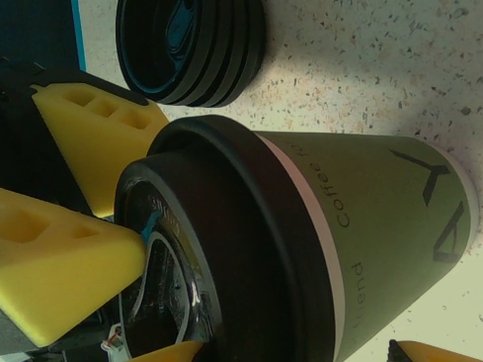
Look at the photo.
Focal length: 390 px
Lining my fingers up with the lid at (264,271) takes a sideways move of 0.3 in left.
